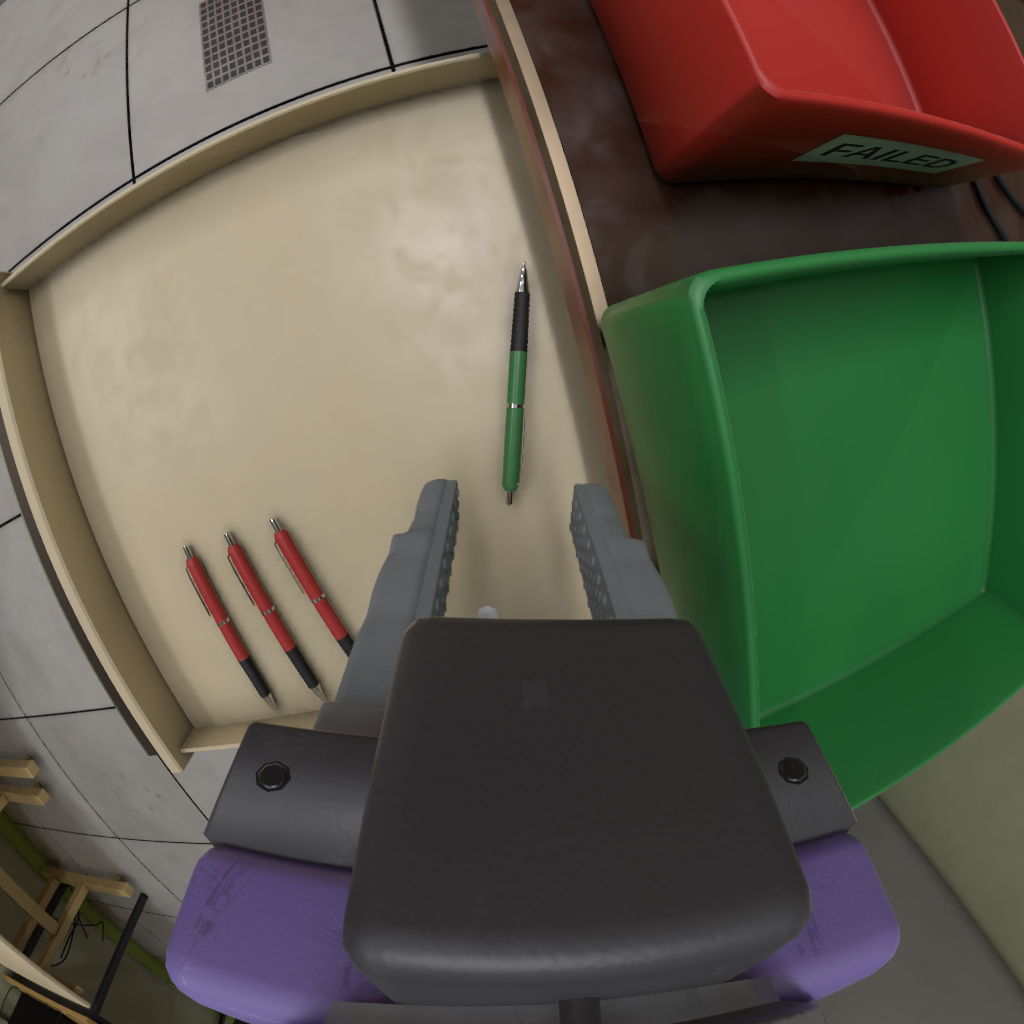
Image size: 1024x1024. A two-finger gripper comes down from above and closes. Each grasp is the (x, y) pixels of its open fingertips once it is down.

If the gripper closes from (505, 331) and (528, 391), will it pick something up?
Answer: No

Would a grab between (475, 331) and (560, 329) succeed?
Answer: Yes

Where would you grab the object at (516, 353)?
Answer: [[488, 381], [542, 385]]

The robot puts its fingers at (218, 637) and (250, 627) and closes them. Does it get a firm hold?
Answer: Yes

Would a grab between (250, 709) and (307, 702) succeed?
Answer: No

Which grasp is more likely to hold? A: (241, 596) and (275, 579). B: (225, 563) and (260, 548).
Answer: A

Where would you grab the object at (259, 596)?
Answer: [[260, 624], [294, 612]]

